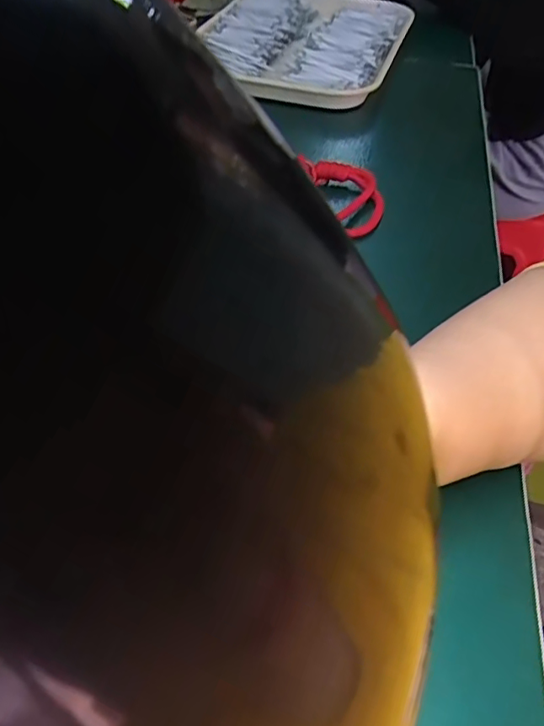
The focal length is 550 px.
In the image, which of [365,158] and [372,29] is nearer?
[365,158]

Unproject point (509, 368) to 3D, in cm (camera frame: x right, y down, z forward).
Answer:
(9.9, 0.3, 23.7)

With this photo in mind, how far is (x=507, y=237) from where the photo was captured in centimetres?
110.9

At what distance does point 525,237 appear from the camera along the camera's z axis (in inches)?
43.72

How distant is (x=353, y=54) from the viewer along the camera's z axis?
0.626 metres

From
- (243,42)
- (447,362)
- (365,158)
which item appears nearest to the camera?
(447,362)

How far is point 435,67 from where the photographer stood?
714 mm

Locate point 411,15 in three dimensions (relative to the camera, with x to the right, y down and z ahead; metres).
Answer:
(0.182, -0.456, 0.752)

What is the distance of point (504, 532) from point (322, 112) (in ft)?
1.579

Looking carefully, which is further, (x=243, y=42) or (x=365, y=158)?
(x=243, y=42)

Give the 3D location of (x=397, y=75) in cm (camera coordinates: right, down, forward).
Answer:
(17.0, -39.3, 78.0)

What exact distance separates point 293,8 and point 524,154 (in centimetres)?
47.5

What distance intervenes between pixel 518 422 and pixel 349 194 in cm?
30.4

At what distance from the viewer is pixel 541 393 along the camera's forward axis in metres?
0.239

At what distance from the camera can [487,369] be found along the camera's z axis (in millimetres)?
234

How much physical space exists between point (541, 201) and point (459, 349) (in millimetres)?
932

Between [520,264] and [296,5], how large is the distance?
2.253 feet

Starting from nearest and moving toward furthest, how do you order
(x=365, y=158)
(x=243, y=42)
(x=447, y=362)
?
1. (x=447, y=362)
2. (x=365, y=158)
3. (x=243, y=42)

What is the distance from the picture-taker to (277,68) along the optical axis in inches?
24.37

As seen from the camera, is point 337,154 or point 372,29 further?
point 372,29

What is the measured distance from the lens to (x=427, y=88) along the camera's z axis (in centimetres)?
77.6

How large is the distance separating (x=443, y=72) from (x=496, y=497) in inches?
25.21

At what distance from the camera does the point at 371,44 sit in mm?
649
